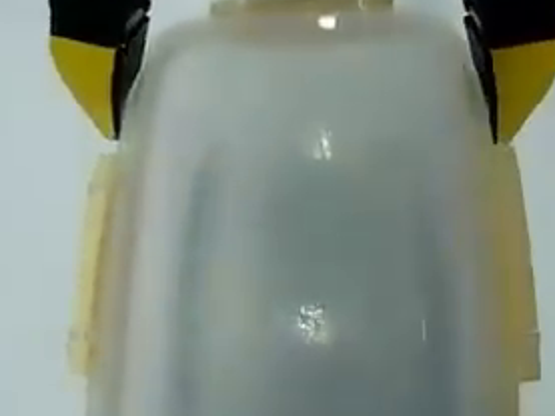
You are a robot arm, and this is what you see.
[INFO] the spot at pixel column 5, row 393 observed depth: 17 cm
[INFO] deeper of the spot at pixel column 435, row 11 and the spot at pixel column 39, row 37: the spot at pixel column 39, row 37
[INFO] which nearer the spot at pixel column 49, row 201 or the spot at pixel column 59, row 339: the spot at pixel column 59, row 339
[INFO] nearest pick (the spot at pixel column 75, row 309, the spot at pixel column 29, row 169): the spot at pixel column 75, row 309
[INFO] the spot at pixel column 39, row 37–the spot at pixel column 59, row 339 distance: 22 cm
